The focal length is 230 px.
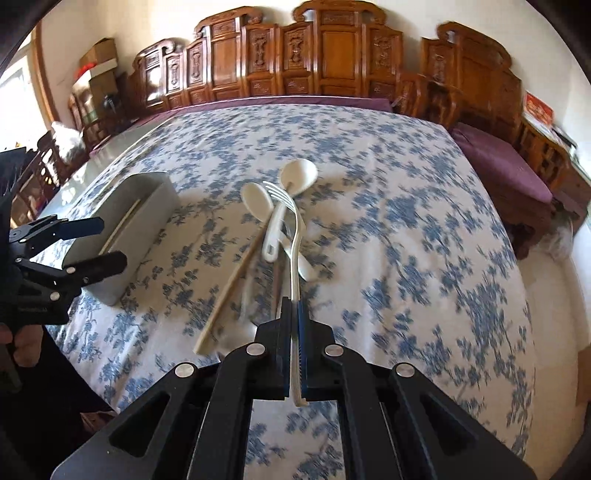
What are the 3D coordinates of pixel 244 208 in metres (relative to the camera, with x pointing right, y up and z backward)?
(-0.069, 0.056, -0.304)

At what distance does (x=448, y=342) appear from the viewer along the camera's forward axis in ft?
0.558

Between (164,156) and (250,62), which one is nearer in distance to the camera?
(164,156)

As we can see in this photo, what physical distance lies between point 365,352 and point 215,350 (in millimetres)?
136

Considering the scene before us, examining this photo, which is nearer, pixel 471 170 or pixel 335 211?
pixel 335 211

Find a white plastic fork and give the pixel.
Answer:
[295, 258]

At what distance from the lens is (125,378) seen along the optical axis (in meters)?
0.161

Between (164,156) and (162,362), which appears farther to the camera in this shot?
(164,156)

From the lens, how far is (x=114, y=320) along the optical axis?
204 millimetres

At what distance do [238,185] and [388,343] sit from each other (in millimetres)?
298

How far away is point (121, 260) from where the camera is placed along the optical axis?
136 millimetres

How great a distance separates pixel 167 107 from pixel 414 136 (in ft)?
5.747

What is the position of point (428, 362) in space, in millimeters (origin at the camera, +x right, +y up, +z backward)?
(123, -103, -163)

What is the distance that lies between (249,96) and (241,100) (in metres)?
0.126

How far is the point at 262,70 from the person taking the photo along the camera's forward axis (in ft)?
3.403

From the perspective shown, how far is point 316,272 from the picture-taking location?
0.234m

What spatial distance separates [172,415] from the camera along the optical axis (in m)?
0.044

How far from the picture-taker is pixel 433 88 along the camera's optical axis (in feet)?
1.909
